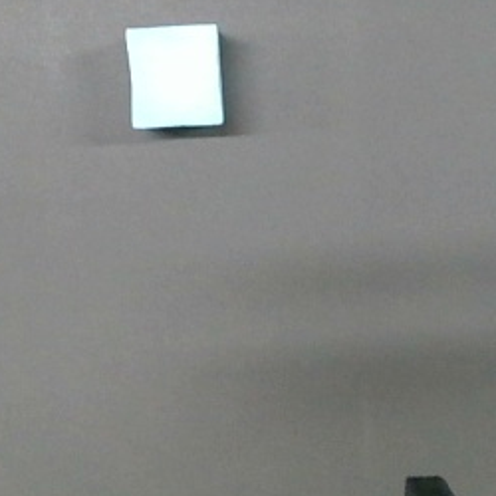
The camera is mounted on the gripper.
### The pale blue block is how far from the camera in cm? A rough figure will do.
48 cm

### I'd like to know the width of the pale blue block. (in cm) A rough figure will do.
5 cm

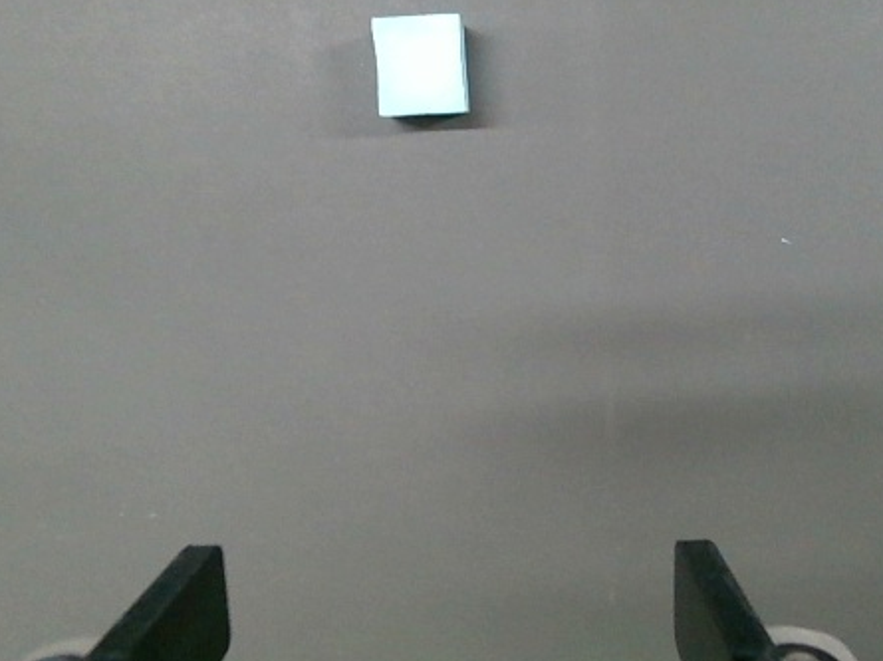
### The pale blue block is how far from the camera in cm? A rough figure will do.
50 cm

